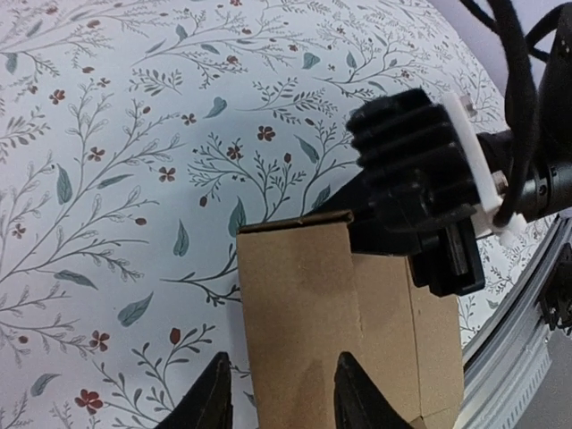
The gap from the gripper tips to the floral cloth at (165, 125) is around 8.4 inches.
The left/right displacement of the cardboard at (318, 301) relative to the tool tip is 0.6 inches to the right.
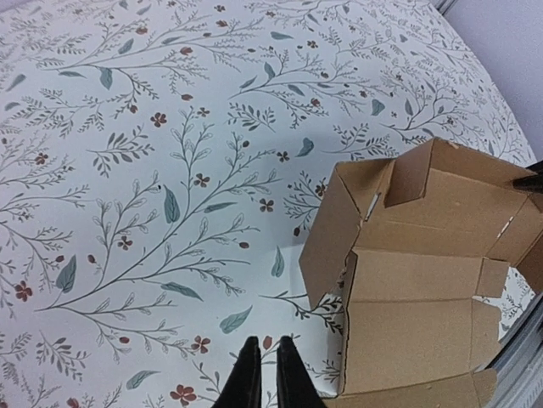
The gap from the gripper tips to the floral cloth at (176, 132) is around 9.0 inches.
The left/right displacement of the box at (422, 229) relative to the tool tip is 5.3 inches to the right.
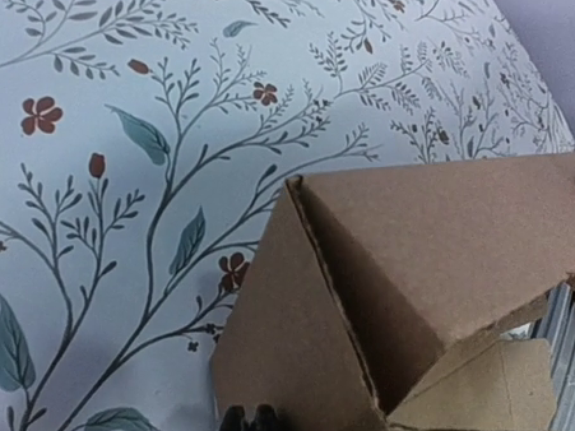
The gap from the gripper tips to the floral cloth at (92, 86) is around 5.3 inches.
The left/right displacement of the cardboard at (386, 281) relative to the tool tip is 0.9 inches to the right.
